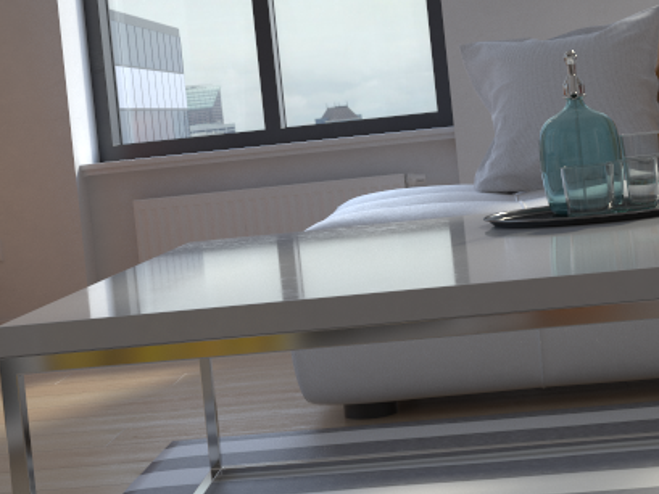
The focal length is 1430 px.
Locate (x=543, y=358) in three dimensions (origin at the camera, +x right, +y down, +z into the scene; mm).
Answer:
(438, 226, 2949)

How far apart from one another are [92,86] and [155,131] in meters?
0.29

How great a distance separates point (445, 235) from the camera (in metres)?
2.15

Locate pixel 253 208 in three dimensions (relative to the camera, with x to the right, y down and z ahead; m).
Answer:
(-0.26, -0.13, 4.88)

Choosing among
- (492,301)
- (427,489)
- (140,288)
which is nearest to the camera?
(492,301)

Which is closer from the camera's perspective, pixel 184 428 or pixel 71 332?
pixel 71 332

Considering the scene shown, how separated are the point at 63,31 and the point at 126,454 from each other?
2.28 m

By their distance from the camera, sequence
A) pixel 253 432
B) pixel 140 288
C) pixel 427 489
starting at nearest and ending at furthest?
pixel 140 288
pixel 427 489
pixel 253 432

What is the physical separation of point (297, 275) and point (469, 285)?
0.33 meters

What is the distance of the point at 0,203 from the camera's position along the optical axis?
4.92 metres

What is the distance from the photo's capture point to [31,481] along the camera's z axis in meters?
1.55

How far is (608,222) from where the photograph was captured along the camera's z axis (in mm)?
2078

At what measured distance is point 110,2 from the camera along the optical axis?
17.4 feet

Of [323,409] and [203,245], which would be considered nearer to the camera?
[203,245]

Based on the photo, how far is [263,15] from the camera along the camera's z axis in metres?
5.11

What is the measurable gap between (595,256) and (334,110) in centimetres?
367

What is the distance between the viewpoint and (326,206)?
4.85 meters

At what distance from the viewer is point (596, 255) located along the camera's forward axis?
1.64 m

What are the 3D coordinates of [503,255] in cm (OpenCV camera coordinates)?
(21, 1, 176)

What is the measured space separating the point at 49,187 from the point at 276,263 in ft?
10.0

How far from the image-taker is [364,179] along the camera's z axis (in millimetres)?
4833

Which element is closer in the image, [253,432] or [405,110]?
[253,432]

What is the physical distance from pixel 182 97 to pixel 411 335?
391cm
